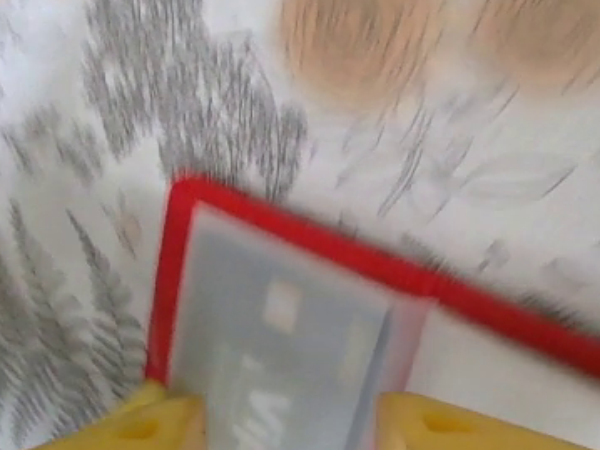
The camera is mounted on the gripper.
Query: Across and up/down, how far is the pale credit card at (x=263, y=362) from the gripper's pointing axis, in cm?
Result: Left by 0.6cm and down by 4.2cm.
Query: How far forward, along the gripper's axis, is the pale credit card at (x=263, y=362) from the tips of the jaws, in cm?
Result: About 6.2cm.
